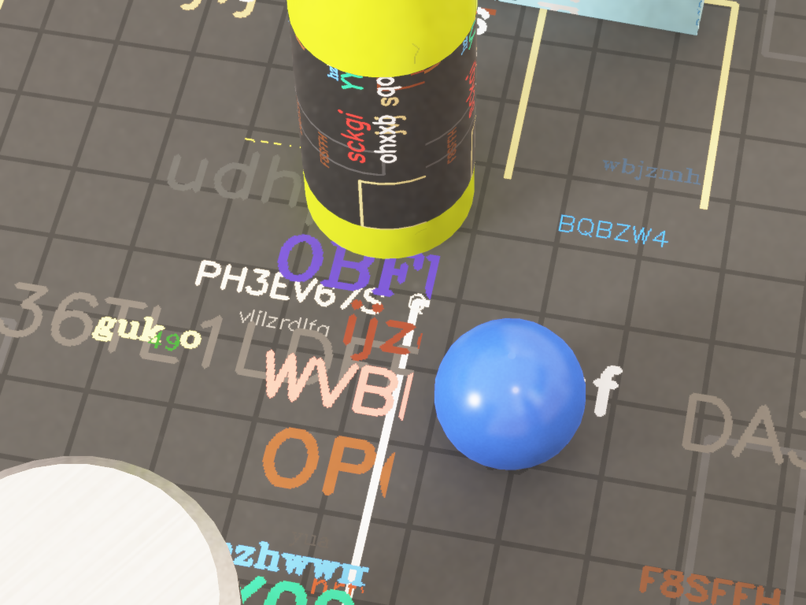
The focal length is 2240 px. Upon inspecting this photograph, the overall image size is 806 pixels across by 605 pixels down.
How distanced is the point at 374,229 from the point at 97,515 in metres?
0.174

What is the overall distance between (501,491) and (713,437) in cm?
5.9

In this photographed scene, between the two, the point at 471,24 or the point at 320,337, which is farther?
the point at 320,337

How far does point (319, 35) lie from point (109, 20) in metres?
0.143

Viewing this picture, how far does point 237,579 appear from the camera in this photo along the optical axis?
1.536 ft

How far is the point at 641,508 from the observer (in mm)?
593

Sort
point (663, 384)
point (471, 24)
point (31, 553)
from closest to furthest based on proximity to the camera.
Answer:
point (31, 553), point (471, 24), point (663, 384)

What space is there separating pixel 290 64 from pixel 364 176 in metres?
0.083

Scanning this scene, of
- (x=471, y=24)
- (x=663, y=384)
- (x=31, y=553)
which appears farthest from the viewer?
(x=663, y=384)

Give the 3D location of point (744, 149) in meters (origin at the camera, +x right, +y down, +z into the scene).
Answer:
(0.100, -0.045, 0.654)

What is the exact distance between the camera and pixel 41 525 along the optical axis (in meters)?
0.471

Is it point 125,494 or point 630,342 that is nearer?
point 125,494

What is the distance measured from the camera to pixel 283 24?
2.234 feet

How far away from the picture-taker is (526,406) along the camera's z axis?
56.9 cm

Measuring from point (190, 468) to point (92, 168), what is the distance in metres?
0.104

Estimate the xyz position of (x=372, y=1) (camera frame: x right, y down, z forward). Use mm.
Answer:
(-7, -73, 546)

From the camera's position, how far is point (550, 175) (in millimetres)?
650

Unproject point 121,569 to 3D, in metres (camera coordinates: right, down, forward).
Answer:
(-0.058, 0.056, 0.465)

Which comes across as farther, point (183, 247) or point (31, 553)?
point (183, 247)

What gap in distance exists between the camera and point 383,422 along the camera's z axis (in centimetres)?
60.8

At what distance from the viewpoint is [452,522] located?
0.592 metres

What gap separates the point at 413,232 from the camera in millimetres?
626

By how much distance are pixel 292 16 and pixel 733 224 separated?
0.494 feet
